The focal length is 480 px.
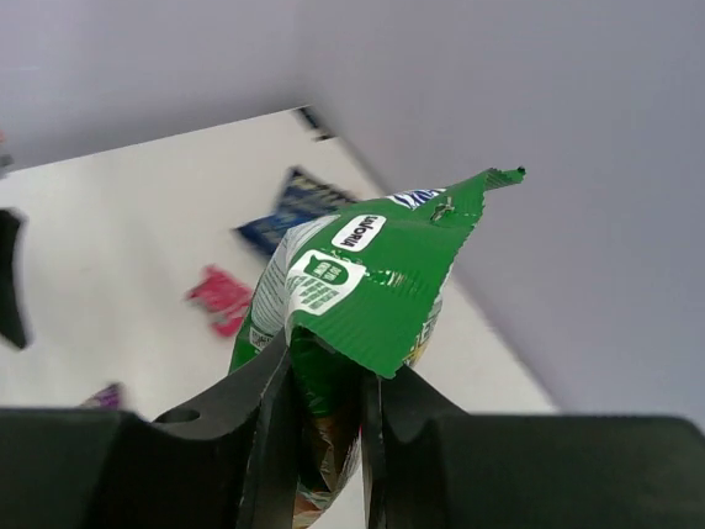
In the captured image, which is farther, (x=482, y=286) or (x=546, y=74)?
(x=482, y=286)

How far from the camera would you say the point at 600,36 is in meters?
0.456

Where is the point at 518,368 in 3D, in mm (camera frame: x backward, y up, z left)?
(-693, -150, -240)

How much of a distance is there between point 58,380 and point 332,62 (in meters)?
0.678

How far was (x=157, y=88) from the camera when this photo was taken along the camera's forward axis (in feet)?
2.853

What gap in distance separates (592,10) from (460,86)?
0.653 feet

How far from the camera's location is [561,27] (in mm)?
488

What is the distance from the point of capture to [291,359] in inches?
4.13

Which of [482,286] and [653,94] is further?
[482,286]

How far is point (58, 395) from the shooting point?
58.2cm

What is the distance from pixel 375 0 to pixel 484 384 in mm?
584

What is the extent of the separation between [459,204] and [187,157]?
0.820m

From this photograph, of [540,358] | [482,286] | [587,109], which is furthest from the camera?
[482,286]

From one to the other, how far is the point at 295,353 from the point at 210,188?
78.0cm

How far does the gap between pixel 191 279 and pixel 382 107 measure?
1.346ft

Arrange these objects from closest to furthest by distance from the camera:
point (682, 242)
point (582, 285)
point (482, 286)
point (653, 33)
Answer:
point (653, 33)
point (682, 242)
point (582, 285)
point (482, 286)

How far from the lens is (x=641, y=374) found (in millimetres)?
532

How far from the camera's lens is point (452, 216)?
0.137 m

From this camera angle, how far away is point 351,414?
0.113 meters

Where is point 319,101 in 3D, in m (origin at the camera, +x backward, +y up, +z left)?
(-0.982, 0.329, 0.066)

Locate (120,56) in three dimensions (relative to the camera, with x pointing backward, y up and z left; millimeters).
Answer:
(-797, 343, 383)

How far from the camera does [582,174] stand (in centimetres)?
52.0

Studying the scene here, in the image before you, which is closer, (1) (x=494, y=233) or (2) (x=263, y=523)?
(2) (x=263, y=523)
